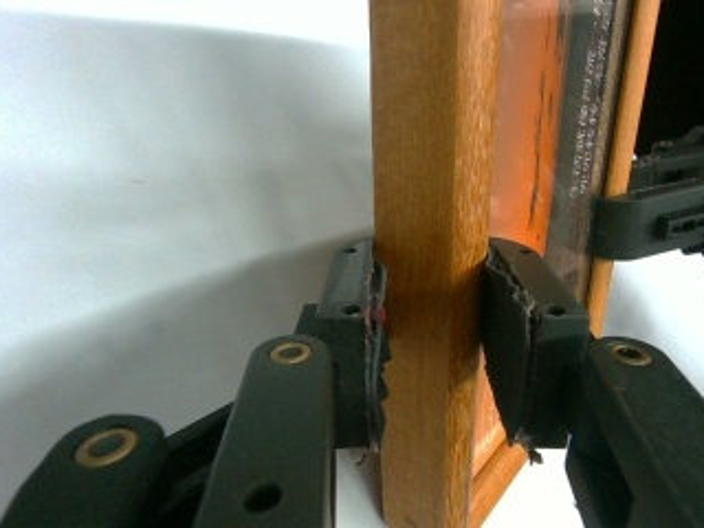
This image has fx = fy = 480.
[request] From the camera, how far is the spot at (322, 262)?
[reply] 16.2 cm
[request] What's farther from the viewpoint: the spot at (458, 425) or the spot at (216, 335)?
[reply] The spot at (216, 335)
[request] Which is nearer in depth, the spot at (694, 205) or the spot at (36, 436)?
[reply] The spot at (36, 436)
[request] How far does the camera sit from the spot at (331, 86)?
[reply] 20.7 cm
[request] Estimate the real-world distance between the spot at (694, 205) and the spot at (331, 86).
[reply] 14.9 cm
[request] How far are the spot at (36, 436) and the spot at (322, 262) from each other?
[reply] 8.9 cm
